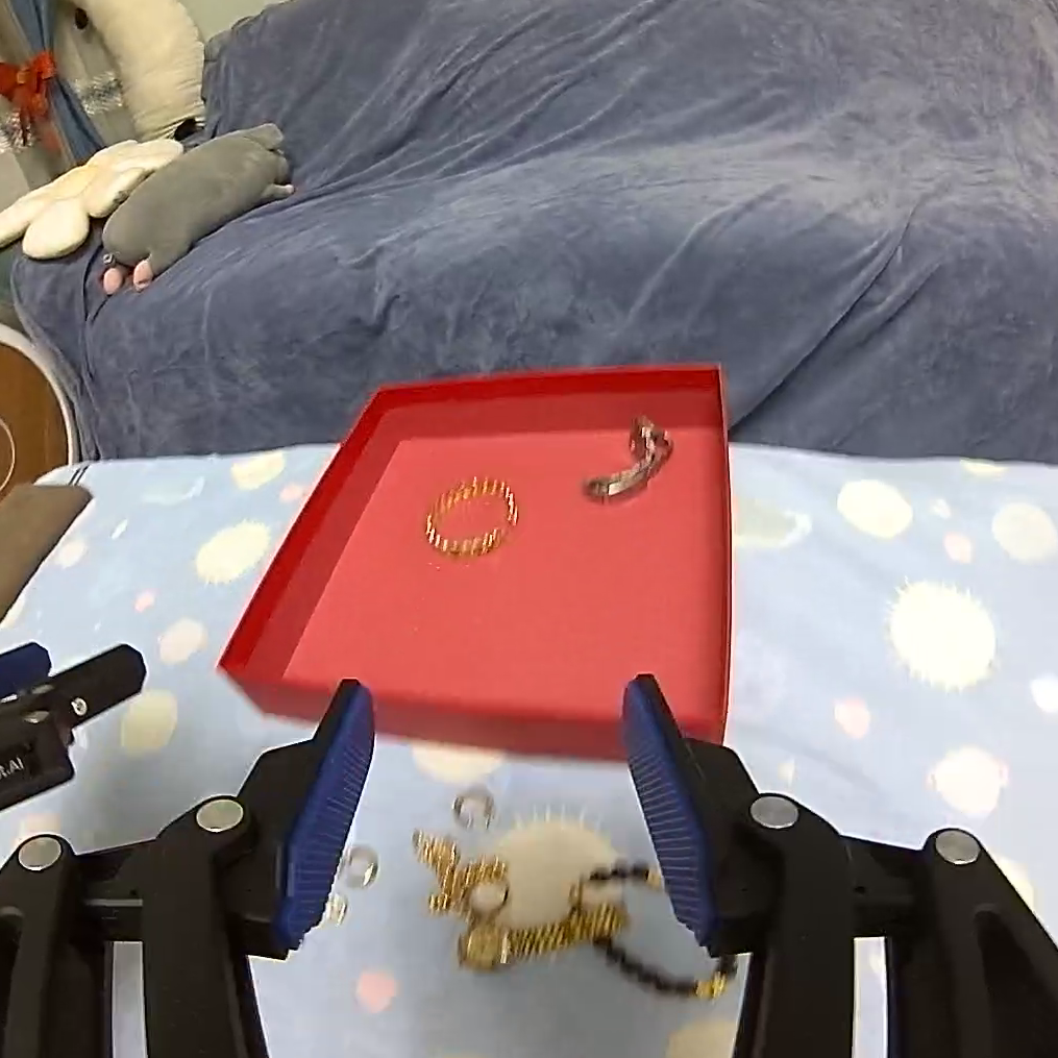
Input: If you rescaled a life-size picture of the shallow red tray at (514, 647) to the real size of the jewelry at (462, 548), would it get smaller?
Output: yes
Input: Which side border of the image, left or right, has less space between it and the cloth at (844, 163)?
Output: right
